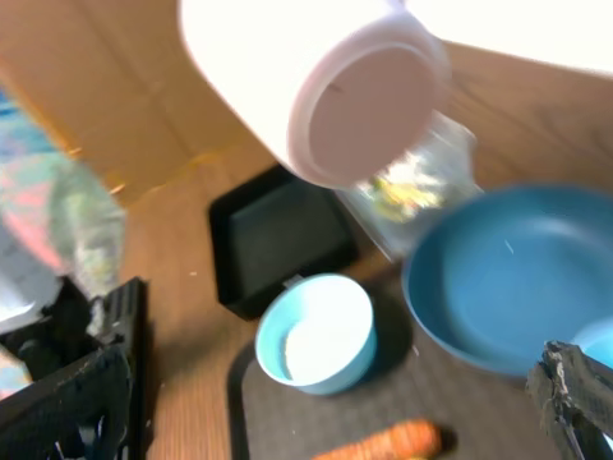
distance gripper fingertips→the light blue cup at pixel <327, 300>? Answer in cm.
34.8 cm

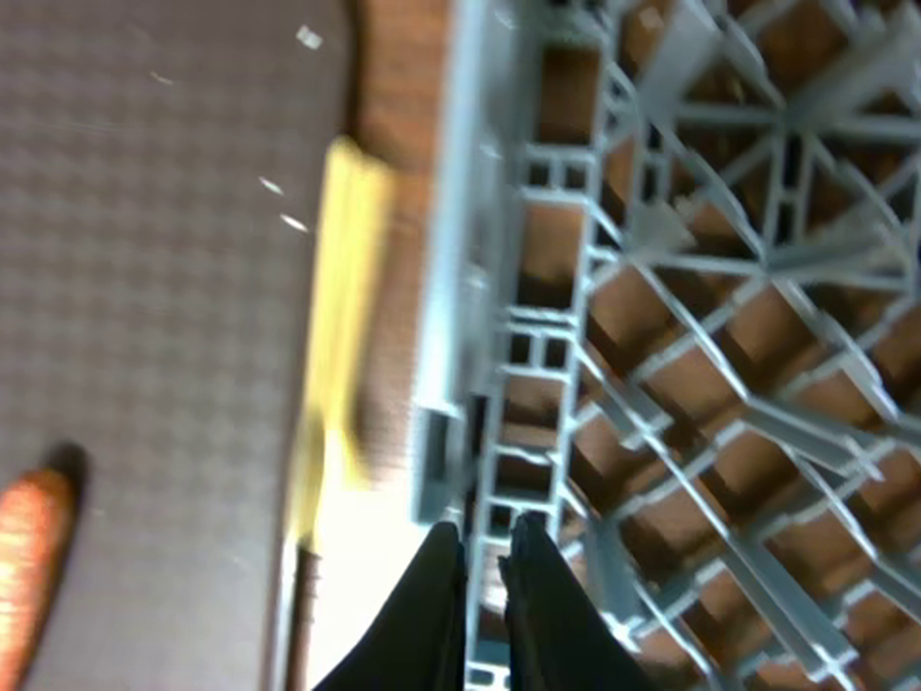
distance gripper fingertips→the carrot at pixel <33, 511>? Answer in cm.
24.2 cm

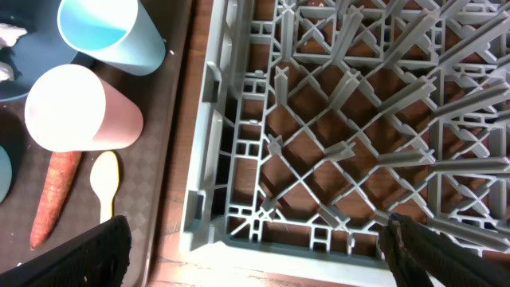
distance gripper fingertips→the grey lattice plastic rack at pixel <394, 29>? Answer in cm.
27.9 cm

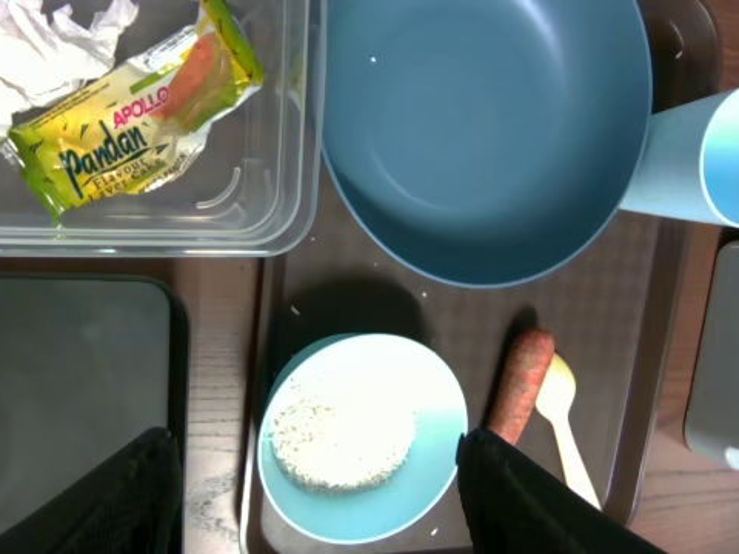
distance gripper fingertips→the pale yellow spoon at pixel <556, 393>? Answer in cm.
30.5 cm

